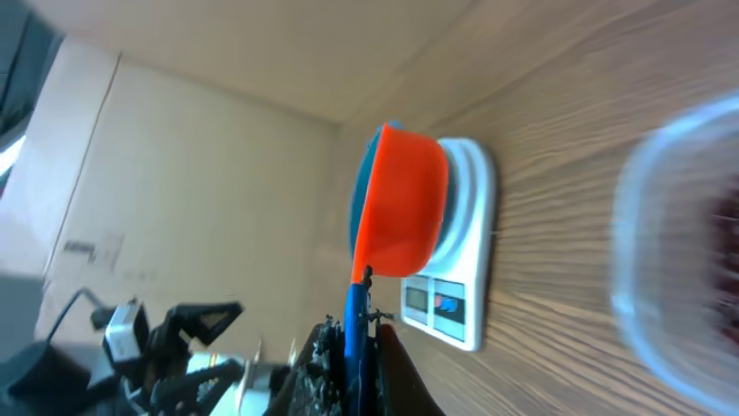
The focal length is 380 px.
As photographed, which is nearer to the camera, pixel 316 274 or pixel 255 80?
pixel 255 80

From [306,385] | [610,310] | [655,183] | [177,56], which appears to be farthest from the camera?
[177,56]

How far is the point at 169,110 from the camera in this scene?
101.5 cm

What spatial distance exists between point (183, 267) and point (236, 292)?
0.543 ft

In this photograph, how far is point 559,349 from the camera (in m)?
0.273

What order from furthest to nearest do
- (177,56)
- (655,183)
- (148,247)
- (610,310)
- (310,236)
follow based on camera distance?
(310,236) → (148,247) → (177,56) → (610,310) → (655,183)

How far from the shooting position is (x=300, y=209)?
1.172 meters

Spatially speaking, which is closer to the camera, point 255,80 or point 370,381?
point 370,381

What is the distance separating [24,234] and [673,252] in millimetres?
1283

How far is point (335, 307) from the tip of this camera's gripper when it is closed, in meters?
0.773

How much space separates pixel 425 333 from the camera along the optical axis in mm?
456

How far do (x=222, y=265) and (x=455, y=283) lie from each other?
88.6 cm

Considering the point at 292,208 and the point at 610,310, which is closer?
the point at 610,310

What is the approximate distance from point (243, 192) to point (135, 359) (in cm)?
75.2

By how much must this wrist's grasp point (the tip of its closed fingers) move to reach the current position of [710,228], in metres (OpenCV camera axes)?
(0.157, -0.025, 0.075)

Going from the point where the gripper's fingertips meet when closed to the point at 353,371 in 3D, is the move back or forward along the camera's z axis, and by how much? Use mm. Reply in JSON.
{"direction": "back", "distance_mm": 27}

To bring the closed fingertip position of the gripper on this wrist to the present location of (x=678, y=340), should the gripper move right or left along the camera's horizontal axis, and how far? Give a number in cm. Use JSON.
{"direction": "right", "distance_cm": 13.0}

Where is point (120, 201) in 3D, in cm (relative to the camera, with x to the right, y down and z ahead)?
(-66.4, -1.3, 100.5)

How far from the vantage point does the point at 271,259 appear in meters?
1.144

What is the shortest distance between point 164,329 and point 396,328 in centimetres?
29.4

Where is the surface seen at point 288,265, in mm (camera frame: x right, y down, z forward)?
(-243, 182, 1163)

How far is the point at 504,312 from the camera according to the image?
0.336 meters

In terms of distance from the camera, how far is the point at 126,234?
101.4 centimetres

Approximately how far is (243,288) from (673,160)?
1.110 m

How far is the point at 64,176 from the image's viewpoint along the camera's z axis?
38.02 inches

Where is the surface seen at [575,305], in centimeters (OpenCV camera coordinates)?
(15.0, 7.1, 26.8)

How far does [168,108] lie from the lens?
1.014m
